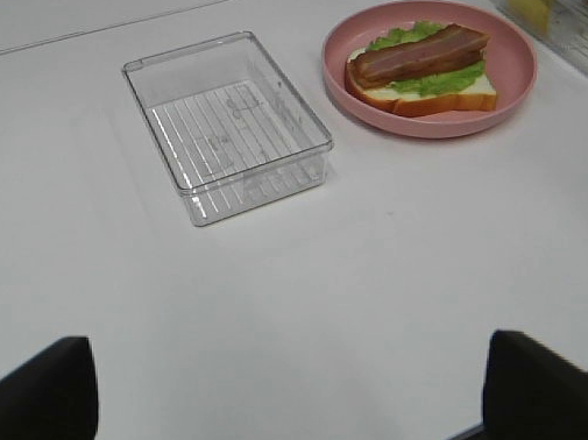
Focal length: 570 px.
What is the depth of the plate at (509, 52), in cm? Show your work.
True span ≈ 20.2 cm
Edges: (323, 69), (536, 69)
Span in pixels = 536 - 323 = 213 px
Depth = focal length · true span / span in pixels = 570 · 20.2 / 213 = 54.1 cm
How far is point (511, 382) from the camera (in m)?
0.108
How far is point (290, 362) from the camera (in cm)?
38.9
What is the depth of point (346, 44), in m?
0.619
